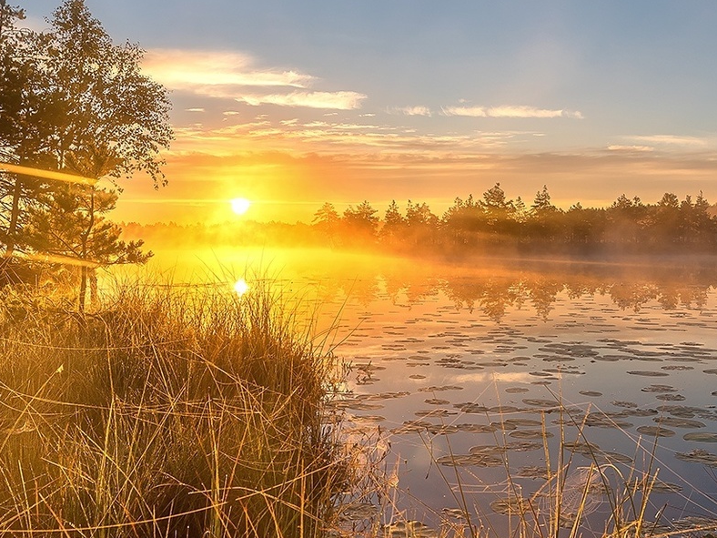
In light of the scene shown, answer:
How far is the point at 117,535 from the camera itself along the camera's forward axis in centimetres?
301

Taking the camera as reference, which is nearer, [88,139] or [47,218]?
[47,218]

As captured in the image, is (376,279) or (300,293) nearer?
(300,293)

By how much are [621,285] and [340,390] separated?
64.0 feet

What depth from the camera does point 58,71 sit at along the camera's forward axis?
27.7 meters

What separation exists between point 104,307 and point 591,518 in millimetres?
6039

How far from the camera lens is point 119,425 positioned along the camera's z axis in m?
4.33

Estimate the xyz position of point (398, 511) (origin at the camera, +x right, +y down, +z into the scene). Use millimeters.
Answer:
(245, 1491, 4700)

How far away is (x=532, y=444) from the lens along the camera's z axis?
652cm

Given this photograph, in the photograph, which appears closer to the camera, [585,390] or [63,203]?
[585,390]

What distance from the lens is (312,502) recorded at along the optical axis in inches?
182

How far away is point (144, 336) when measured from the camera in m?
6.89

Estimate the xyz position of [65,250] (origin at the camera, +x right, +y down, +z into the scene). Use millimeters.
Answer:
(-5219, -284, 13967)

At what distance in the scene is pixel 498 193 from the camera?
175ft

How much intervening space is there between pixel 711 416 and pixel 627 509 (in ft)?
10.3

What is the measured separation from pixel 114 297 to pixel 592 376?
19.8 ft

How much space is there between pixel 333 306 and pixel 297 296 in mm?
8672

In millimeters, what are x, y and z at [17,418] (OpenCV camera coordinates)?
(-2023, 891, 4538)

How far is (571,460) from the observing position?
5983 millimetres

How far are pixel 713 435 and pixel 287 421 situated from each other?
364 cm

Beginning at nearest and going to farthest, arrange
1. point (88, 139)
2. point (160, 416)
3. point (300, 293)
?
point (160, 416), point (300, 293), point (88, 139)

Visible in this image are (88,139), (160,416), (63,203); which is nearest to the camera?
(160,416)

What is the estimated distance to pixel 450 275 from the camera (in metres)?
33.5
